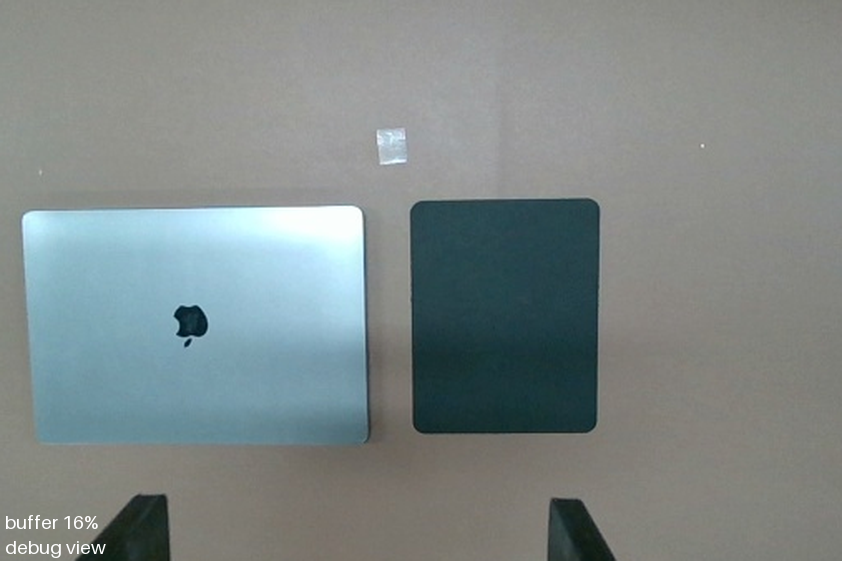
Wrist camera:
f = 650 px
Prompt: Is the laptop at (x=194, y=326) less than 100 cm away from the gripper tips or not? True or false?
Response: True

